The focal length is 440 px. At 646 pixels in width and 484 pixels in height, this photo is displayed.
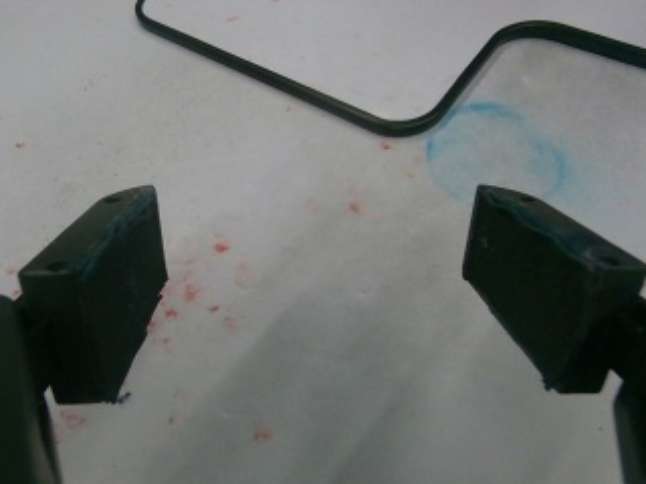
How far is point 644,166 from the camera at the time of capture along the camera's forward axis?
152 millimetres

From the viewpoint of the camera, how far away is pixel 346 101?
16.8cm

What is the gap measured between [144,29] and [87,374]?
183 mm

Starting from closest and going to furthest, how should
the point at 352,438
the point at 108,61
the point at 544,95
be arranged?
the point at 352,438
the point at 544,95
the point at 108,61

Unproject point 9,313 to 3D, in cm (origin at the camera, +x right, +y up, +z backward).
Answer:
(-5.2, -1.2, -6.8)

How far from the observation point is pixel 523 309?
0.296ft

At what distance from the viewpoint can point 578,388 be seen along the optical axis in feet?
0.268

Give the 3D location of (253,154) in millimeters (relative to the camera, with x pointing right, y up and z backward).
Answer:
(-26, 32, -160)

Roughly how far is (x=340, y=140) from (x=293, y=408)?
0.095 meters

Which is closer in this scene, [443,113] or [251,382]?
[251,382]

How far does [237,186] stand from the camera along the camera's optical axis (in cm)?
15.3

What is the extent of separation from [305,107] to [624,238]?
0.378 feet

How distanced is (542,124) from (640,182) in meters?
0.036

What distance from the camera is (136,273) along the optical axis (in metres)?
0.091

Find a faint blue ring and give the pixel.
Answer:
(497, 152)

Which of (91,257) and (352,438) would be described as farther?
(352,438)

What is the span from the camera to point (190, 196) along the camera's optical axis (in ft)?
0.496

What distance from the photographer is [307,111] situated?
6.68 inches
